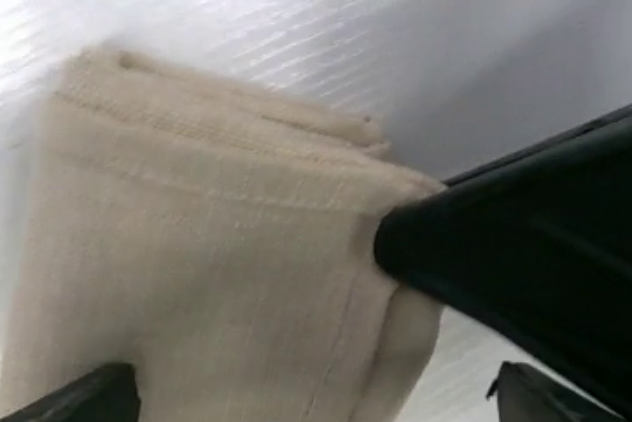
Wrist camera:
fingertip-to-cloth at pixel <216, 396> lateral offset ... left: 1.0 in
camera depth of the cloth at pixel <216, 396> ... 6.5 in
